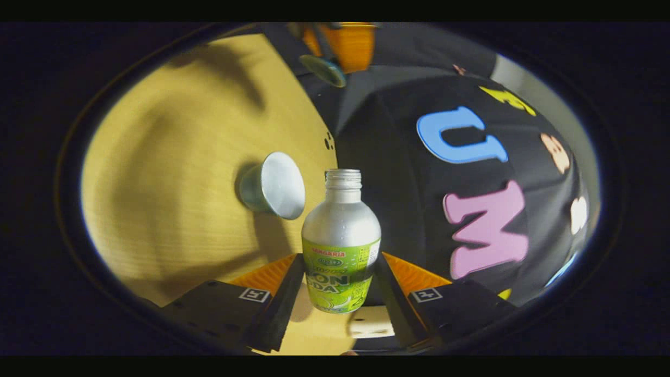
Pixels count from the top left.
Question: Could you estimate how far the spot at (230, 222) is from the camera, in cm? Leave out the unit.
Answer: 13.3

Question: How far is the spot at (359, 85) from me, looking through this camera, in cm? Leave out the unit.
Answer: 58.3

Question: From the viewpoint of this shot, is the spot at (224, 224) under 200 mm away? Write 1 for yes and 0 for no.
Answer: 1

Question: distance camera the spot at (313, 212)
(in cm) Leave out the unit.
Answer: 12.5

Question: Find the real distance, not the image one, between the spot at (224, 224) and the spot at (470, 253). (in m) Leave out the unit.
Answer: 0.626

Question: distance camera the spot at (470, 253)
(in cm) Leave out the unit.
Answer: 34.6

